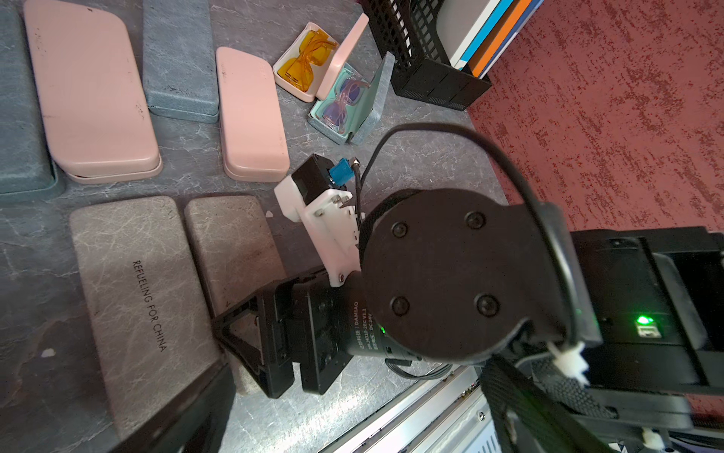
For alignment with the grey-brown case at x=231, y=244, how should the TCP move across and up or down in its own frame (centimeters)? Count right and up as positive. [-11.8, -3.3]
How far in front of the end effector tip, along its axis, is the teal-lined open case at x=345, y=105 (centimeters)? 40.8
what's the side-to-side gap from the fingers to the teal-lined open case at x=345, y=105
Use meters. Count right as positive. -0.023
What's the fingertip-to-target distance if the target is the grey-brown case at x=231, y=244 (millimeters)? 187
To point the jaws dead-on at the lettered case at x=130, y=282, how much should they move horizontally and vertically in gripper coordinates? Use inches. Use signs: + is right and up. [-6.7, -1.3]
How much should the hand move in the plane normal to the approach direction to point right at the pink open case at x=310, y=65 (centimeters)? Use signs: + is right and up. [-7.8, 11.7]
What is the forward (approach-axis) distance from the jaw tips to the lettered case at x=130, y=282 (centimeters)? 8.8
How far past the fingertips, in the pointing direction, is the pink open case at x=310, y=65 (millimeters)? 408
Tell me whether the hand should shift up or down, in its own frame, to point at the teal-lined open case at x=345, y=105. up
